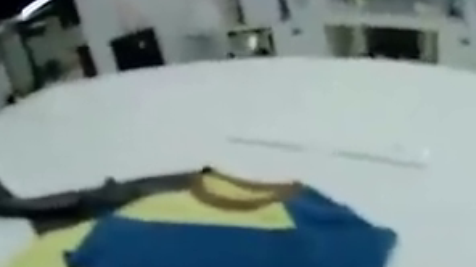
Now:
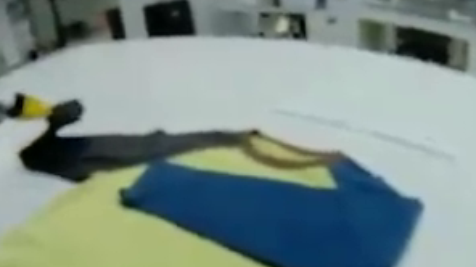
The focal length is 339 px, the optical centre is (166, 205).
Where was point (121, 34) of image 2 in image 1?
[92, 71]
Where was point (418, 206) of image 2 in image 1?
[390, 237]
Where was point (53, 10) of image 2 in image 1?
[26, 51]
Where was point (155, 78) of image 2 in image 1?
[114, 118]
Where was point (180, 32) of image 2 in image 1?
[149, 63]
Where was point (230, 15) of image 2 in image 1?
[196, 39]
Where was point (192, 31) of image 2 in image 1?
[161, 60]
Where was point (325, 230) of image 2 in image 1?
out of view
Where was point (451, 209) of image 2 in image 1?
[429, 231]
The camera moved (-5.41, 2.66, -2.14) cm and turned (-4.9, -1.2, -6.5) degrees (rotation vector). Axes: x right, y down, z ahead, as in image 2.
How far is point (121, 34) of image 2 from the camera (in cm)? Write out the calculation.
Same point in image 1: (92, 71)
Lens distortion: too large to triangulate
Estimated depth ≈ 322.1 cm
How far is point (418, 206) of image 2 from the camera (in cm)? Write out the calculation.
Same point in image 1: (390, 237)
Lens distortion: too large to triangulate
Estimated depth ≈ 26.9 cm
